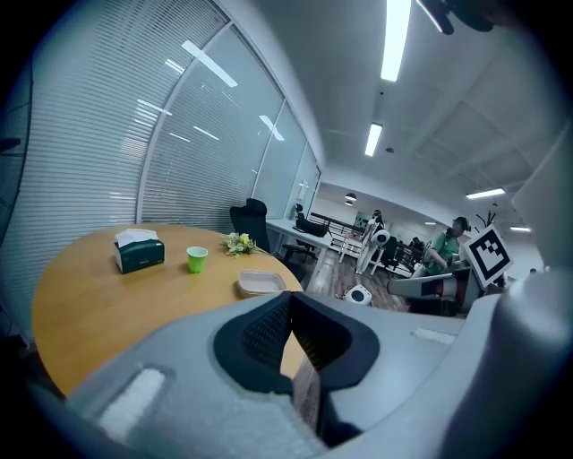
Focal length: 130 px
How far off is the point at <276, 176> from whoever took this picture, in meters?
~1.866 meters
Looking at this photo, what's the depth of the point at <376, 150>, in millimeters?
~2960 millimeters
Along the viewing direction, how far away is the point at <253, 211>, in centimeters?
~133.2 centimeters
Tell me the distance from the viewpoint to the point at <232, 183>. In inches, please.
~47.7 inches
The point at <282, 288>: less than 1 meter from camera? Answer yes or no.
Yes
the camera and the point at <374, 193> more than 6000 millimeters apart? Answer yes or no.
No
